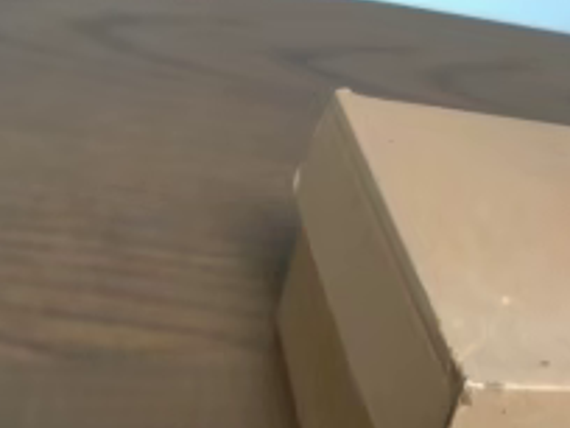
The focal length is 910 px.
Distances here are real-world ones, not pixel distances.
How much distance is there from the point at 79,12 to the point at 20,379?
279 millimetres

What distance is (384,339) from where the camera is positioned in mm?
225

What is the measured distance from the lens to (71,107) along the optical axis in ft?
1.464

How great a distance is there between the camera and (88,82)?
0.469 metres

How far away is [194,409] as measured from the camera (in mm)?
308

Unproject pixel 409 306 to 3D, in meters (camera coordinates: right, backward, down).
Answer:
(0.030, -0.217, 0.022)

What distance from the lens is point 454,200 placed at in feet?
0.824

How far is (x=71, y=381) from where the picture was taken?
30.7cm

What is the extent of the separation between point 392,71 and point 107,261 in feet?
0.858

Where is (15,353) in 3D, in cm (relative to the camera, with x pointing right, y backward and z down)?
(-9.1, -31.2, 4.8)

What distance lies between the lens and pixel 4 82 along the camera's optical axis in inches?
17.77

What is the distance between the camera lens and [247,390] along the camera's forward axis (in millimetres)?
321

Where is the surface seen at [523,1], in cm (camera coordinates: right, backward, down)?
(17.3, -66.5, -15.1)

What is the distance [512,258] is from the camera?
0.232 m

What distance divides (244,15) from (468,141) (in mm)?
314
